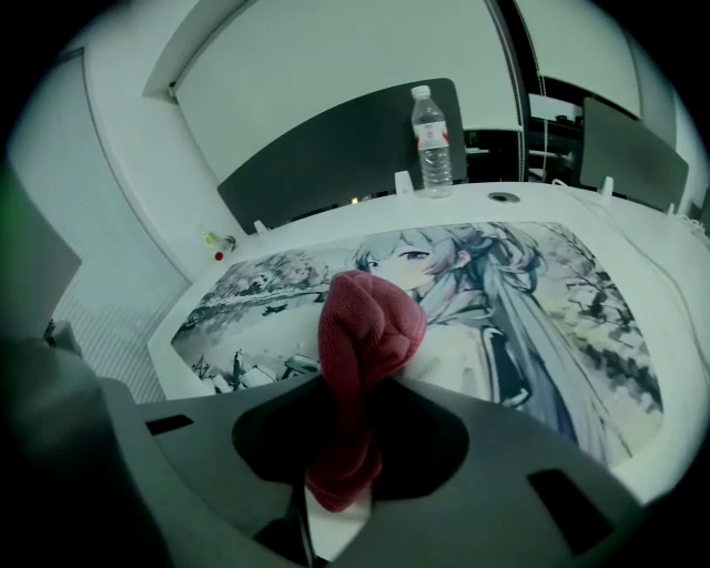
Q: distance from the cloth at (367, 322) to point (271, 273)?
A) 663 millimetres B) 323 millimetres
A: B
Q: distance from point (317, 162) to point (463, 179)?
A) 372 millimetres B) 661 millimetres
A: A
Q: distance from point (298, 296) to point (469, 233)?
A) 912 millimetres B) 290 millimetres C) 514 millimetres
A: B
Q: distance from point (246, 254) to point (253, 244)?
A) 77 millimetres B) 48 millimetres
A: A
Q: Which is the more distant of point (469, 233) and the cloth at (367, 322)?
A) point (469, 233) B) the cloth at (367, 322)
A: A
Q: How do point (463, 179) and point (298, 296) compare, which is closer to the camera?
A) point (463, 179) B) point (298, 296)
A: B
